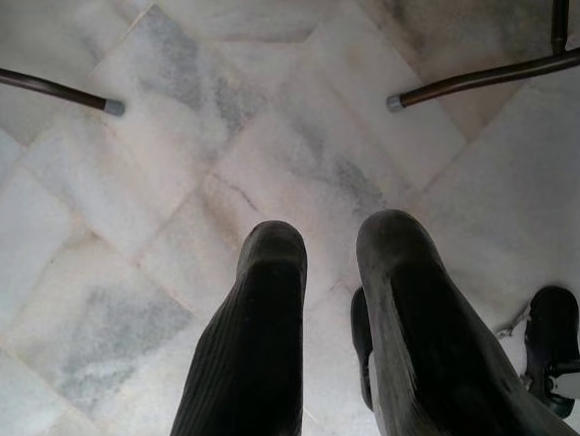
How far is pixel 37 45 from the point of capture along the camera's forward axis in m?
0.735

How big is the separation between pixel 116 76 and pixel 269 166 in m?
0.310

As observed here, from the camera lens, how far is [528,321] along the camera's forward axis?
62.5cm

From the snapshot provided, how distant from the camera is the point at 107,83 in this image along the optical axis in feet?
2.333

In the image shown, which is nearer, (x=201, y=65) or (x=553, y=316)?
(x=553, y=316)

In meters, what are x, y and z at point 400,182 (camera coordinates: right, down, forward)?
(0.179, -0.057, 0.651)

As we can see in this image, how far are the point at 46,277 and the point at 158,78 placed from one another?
1.278 feet

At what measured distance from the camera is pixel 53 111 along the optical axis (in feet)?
2.358

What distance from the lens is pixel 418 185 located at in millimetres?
648

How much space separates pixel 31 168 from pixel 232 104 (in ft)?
1.205

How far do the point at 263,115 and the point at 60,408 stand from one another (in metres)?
0.602

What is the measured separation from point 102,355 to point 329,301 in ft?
1.289

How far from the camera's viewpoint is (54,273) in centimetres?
70.7

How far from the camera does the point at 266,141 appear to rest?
2.220 ft

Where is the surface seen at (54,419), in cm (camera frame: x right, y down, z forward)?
(-39.9, 34.1, 70.0)

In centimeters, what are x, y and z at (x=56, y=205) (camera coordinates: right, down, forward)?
(-40.0, -2.1, 71.1)

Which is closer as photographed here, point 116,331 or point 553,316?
point 553,316

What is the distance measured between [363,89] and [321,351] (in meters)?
0.430

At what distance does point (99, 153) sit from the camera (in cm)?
70.6

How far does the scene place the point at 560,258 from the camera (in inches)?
24.55
